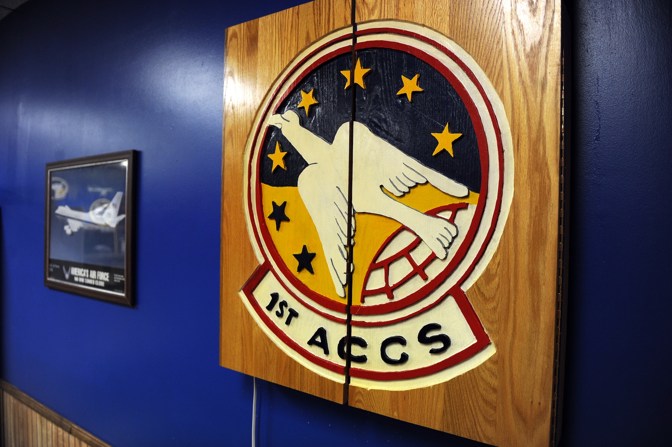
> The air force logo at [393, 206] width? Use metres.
0.56m
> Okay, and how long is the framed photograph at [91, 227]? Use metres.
0.54m
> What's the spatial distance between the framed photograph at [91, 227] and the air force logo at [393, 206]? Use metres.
1.38m
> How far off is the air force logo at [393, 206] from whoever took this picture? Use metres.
1.02m
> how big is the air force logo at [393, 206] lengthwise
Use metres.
0.78m
